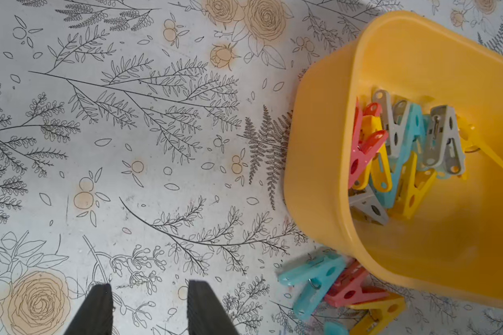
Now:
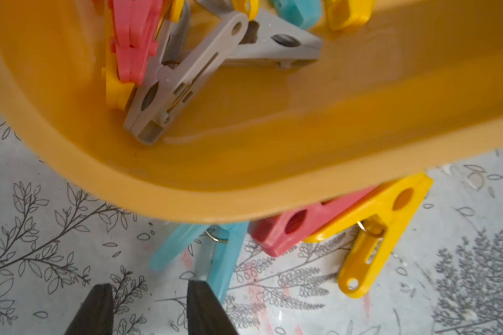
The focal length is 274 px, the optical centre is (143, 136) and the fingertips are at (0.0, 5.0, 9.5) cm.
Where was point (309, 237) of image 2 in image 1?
[348, 305]
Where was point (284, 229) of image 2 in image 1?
[343, 295]
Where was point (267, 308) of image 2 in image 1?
[314, 331]
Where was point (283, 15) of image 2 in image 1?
[375, 198]
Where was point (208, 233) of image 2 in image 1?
[310, 281]
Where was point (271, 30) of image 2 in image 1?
[372, 201]
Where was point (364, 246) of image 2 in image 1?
[366, 323]
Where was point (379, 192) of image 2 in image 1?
[385, 299]
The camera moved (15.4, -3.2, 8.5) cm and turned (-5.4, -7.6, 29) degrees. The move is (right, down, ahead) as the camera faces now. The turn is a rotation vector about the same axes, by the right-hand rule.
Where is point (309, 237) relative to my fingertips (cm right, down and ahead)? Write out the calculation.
Match in image 1: (348, 305)
Lens distortion: small
With the camera's turn undone = (348, 305) rotated by (5.4, 7.6, -29) degrees = (460, 153)
Shift in x = 460 - 309 = 151 px
Pixels from centre = 460 - 143 = 317 px
Depth = (focal length * move right - pixels from centre * move ahead) / shift = (274 * 15.4 - 317 * 8.5) / 151 = (4219.6 - 2694.5) / 151 = 1525.1 / 151 = 10.1 cm
Right of the camera: about 6.1 cm
Down from the camera: about 3.5 cm
From the fingertips = (right, down, depth) - fingertips = (6.1, 3.5, 10.1) - (0.0, 5.0, 9.5) = (6.1, -1.5, 0.6) cm
Between the fingers? no
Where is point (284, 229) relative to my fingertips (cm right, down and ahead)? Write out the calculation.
Match in image 1: (343, 295)
Lens distortion: small
With the camera's turn undone = (343, 295) rotated by (5.4, 7.6, -29) degrees = (450, 146)
Shift in x = 450 - 284 = 166 px
Pixels from centre = 450 - 143 = 307 px
Depth = (focal length * move right - pixels from centre * move ahead) / shift = (274 * 15.4 - 307 * 8.5) / 166 = (4219.6 - 2609.5) / 166 = 1610.1 / 166 = 9.7 cm
Right of the camera: about 5.0 cm
Down from the camera: about 3.1 cm
From the fingertips = (right, down, depth) - fingertips = (5.0, 3.1, 9.7) - (0.0, 5.0, 9.5) = (5.0, -1.9, 0.2) cm
Between the fingers? maybe
